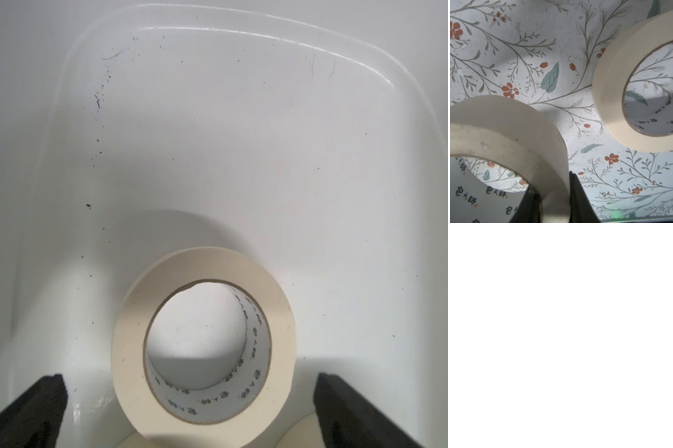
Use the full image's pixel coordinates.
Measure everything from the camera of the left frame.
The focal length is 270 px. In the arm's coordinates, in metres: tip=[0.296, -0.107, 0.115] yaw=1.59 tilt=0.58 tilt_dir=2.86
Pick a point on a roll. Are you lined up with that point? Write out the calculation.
Roll: at (203, 264)
Spot straight below the gripper: (160, 324)
Offset right in the picture ≈ 0.024 m
Offset up in the picture ≈ 0.041 m
Picture right, in the arm's axes = (cos(yaw), sin(yaw)) = (cos(1.59), sin(1.59)) = (-0.019, 1.000)
Picture up, in the arm's axes = (-sin(yaw), cos(yaw)) = (-1.000, -0.019)
Move = offset right * picture right + offset up * picture up = 0.024 * (-0.019, 1.000) + 0.041 * (-1.000, -0.019) = (-0.041, 0.023) m
Target = tip + move = (0.296, -0.107) + (-0.041, 0.023) = (0.255, -0.084) m
Distance to move = sqrt((-0.041)^2 + 0.023^2) = 0.047 m
Lined up (within 0.02 m)? 0.047 >= 0.02, so no
